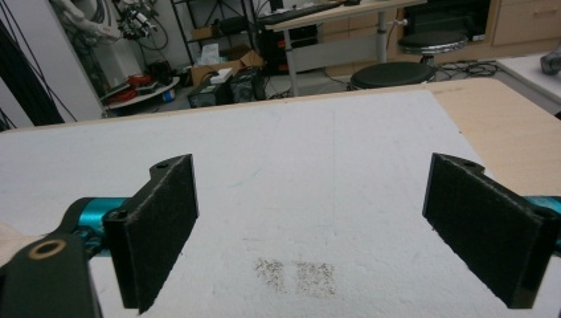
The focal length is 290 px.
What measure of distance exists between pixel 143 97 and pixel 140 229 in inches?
115.83

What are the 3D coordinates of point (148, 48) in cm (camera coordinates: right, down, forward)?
(-150.5, -125.9, 327.3)

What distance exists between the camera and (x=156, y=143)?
15.26 inches

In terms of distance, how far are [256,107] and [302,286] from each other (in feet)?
1.028

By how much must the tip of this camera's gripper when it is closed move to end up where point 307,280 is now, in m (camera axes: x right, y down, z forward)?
(0.008, 0.067, 0.062)

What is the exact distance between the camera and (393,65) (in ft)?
3.998

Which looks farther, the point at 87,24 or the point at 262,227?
the point at 87,24

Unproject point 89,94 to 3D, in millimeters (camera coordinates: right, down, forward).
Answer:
(-1462, -487, 2184)

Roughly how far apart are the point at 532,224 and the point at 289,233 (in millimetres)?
162

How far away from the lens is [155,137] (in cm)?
40.9

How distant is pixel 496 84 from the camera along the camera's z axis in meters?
0.416

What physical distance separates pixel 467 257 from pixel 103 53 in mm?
3278

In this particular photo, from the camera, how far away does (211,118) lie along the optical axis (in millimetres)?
432

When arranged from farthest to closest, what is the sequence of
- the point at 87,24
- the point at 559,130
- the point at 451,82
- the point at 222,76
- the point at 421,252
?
1. the point at 87,24
2. the point at 222,76
3. the point at 451,82
4. the point at 559,130
5. the point at 421,252

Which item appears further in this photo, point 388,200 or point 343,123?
point 343,123

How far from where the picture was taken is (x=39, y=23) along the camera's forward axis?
1886 millimetres

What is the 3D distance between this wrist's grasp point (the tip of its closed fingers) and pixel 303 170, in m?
0.164

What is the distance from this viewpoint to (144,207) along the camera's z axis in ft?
0.227

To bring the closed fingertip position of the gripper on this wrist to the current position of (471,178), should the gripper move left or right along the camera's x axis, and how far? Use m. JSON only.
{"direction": "right", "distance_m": 0.044}

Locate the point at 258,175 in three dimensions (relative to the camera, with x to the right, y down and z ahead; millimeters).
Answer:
(-21, 17, 281)

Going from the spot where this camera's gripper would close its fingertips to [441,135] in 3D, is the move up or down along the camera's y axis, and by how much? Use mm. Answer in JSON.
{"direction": "up", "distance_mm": 29}

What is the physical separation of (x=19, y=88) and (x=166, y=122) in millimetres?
1205

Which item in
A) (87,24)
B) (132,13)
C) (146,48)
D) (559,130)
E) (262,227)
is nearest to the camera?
(262,227)

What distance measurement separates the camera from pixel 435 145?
0.273 meters

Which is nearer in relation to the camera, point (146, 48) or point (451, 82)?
point (451, 82)

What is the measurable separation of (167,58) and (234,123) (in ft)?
11.025

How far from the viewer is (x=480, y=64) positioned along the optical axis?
2.267 metres
